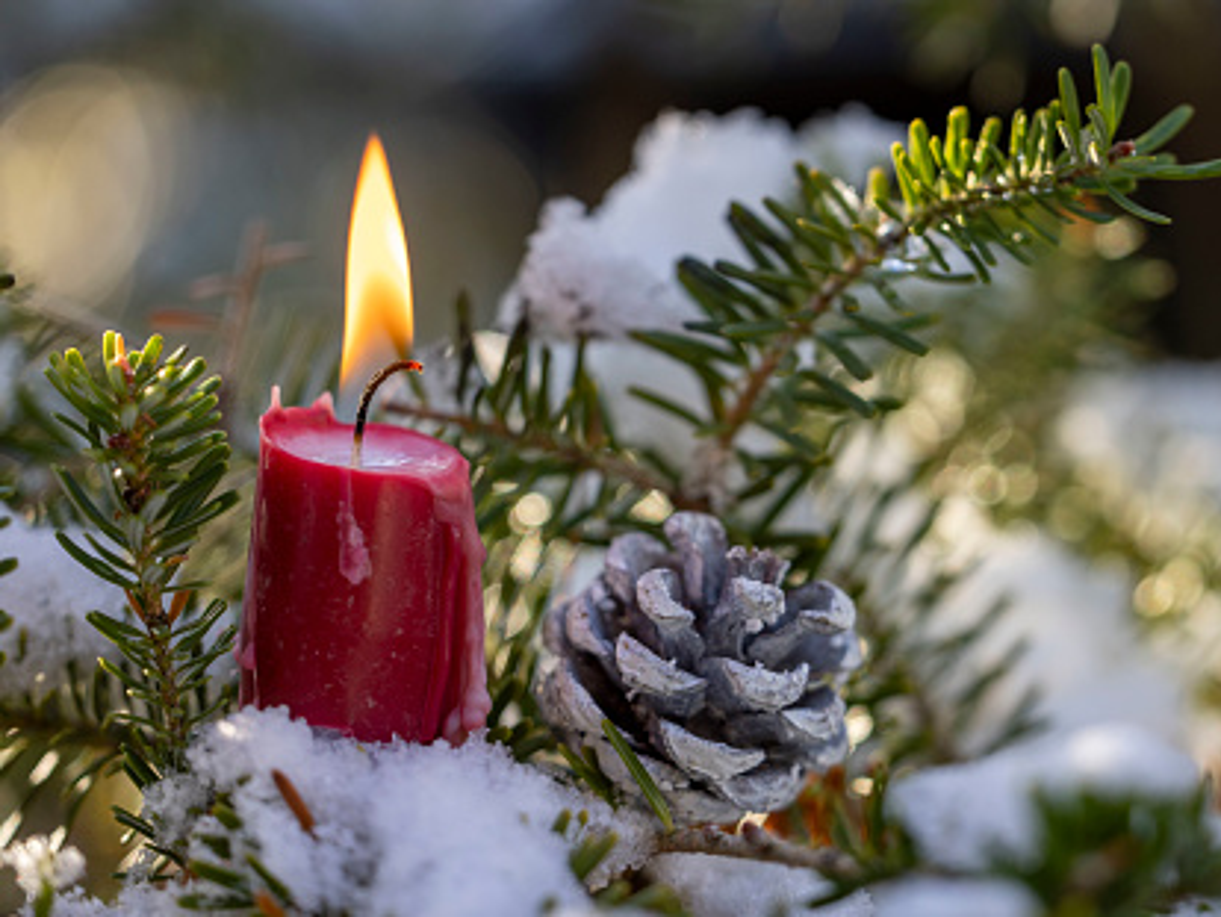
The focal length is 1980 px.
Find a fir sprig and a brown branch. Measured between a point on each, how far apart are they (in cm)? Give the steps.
Fir sprig: at (886, 255), depth ~ 36.5 cm
Brown branch: at (850, 278), depth ~ 37.0 cm
Gap across the image ~ 0.8 cm
Depth gap = 37.0 - 36.5 = 0.5 cm
Straight-line distance = sqrt(gap across the image**2 + depth gap**2) = sqrt(0.8**2 + 0.5**2) = 0.9 cm
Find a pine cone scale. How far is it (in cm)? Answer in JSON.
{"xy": [753, 685], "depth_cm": 33.1}
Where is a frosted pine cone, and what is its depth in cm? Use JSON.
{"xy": [703, 670], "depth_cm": 33.8}
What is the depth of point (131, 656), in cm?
31.9
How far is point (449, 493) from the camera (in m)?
0.319
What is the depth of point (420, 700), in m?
0.327
